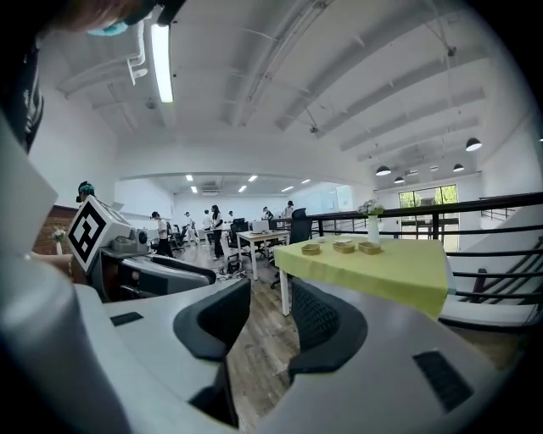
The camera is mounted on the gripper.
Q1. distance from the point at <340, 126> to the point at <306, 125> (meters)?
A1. The distance is about 1.131 m.

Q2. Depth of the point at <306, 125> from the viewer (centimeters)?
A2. I'd estimate 319.8 cm.

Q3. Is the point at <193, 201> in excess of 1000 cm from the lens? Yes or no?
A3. no

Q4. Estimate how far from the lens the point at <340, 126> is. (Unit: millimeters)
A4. That's 3213 mm.

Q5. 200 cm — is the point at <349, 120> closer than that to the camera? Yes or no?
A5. no

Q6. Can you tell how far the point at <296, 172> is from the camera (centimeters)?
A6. Somewhere near 347.0 cm.

